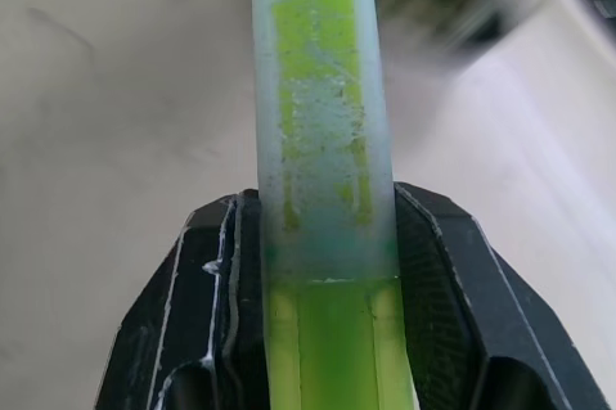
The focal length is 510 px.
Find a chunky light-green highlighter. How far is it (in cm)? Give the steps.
Location: (320, 73)
Edge pixels: (259, 185), (391, 179)
Apparent span = √((391 - 259)² + (185 - 179)²) = 132 px
Real span ≈ 2.3 cm
Depth = focal length · real span / apparent span = 510 · 2.3 / 132 = 8.9 cm
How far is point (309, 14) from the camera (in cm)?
9.7
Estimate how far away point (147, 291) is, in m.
0.07
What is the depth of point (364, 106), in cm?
9.1
